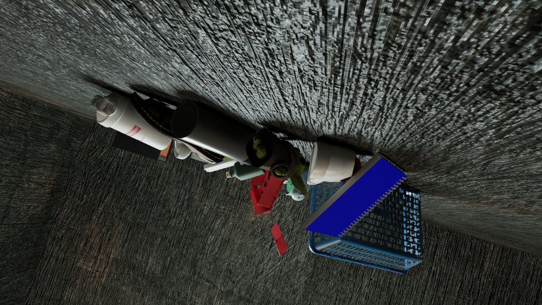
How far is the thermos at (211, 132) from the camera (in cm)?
89.5
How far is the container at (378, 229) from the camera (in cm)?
105.3
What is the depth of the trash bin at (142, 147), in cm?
124.8
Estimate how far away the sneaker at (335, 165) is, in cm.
84.7
